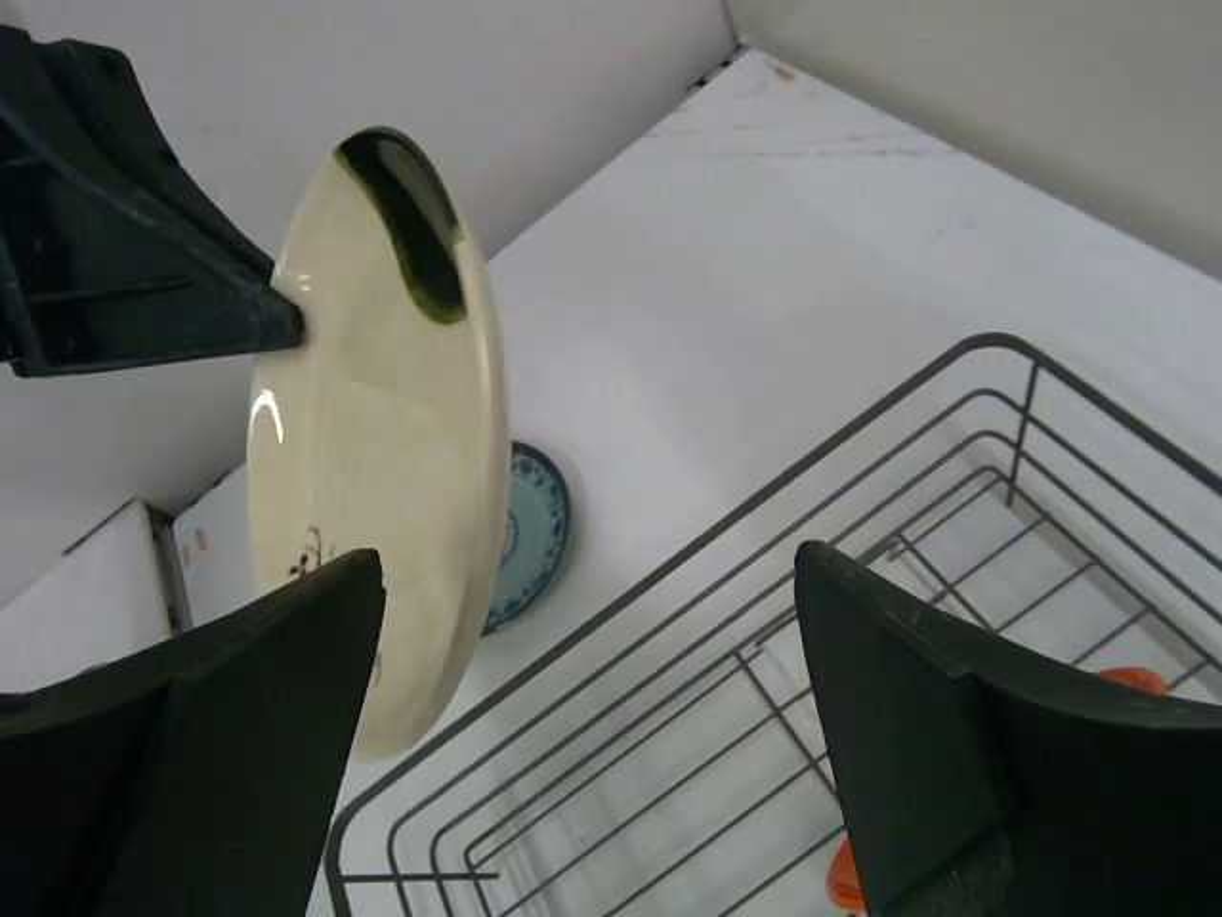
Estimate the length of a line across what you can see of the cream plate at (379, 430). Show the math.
Real size ≈ 14.1 cm
Edges: (379, 128), (379, 755)
Apparent size = 755 − 128 = 627 px
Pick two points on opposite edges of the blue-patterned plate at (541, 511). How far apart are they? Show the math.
Real size ≈ 11.2 cm
Edges: (521, 614), (546, 457)
Apparent size = √((546 − 521)² + (614 − 457)²) = 159 px
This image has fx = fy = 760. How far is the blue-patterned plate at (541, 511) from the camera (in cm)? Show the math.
Depth = focal length × real size / apparent size = 760 × 11.2 / 159 = 53.5 cm
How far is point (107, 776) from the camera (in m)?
0.069
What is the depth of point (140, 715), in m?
0.074
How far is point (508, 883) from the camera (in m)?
0.425
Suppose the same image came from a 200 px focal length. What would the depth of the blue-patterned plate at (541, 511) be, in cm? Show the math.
Depth = focal length × real size / apparent size = 200 × 11.2 / 159 = 14.1 cm
